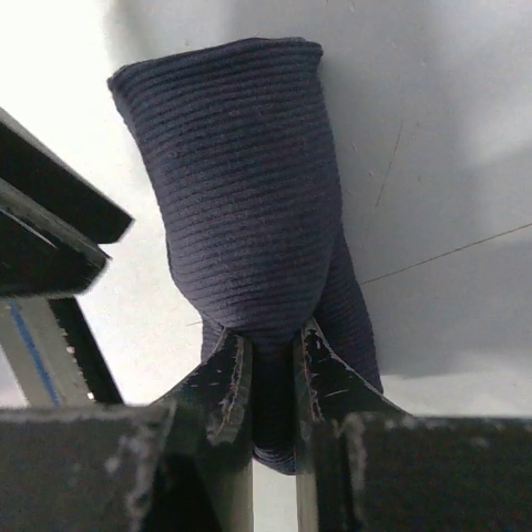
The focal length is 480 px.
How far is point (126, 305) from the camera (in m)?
0.244
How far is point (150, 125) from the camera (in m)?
0.119
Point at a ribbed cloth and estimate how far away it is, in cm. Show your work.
Location: (248, 188)
Edge pixels: (211, 48), (292, 417)
Span in the image = sqrt((292 - 211)^2 + (417 - 48)^2) = 378 px
True span ≈ 9.5 cm
Distance = focal length * true span / span in the image = 480 * 9.5 / 378 = 12.1 cm
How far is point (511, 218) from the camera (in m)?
0.114
